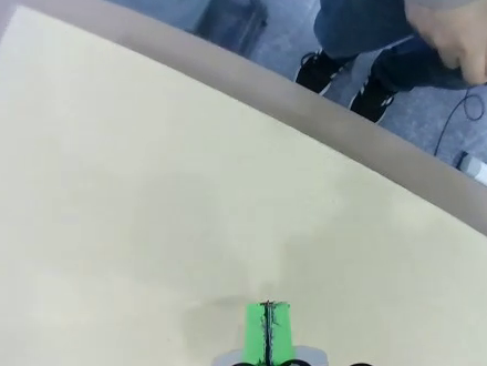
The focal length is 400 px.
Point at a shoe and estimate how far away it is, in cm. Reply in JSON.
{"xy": [370, 104], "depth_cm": 104.7}
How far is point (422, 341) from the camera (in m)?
0.170
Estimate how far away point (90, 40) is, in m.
0.157
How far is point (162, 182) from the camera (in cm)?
16.5
